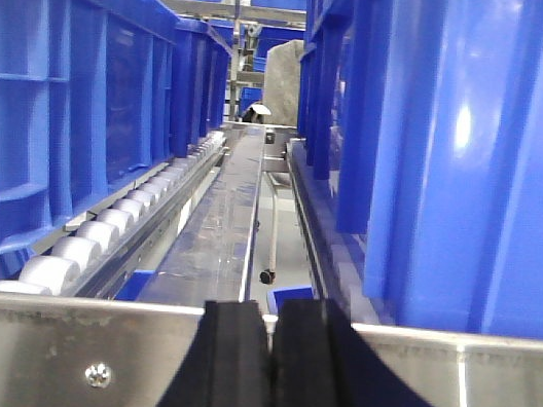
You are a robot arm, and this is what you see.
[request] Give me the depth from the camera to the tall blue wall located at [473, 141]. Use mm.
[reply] It's roughly 183 mm from the lens.
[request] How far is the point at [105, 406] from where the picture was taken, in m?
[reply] It's 0.194 m away.
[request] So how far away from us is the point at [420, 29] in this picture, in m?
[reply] Close to 0.195 m.
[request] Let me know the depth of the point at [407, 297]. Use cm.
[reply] 20.3 cm, roughly.
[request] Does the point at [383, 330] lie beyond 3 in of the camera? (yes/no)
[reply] Yes
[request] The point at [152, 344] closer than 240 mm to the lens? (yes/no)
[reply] Yes
